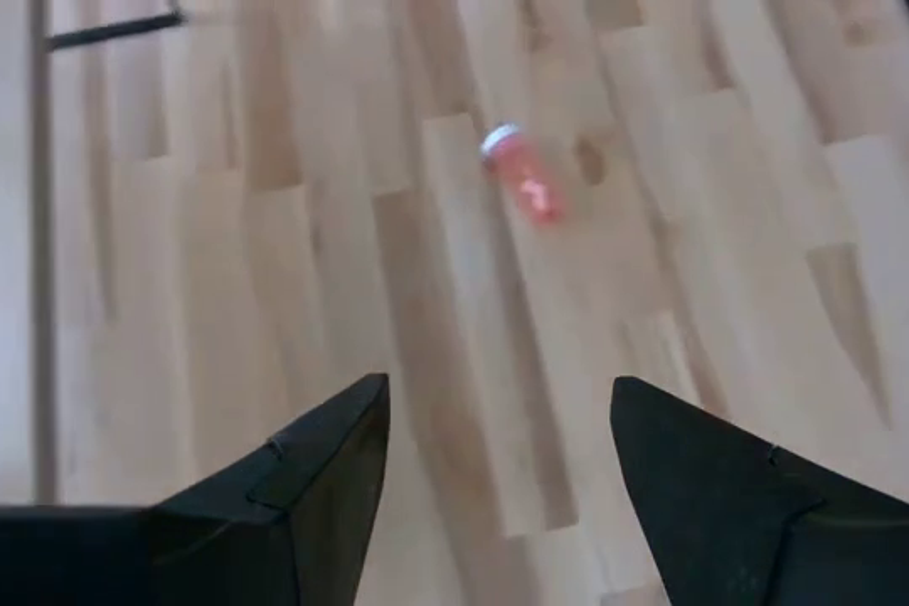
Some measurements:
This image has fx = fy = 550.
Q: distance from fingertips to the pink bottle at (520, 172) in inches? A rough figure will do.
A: 11in
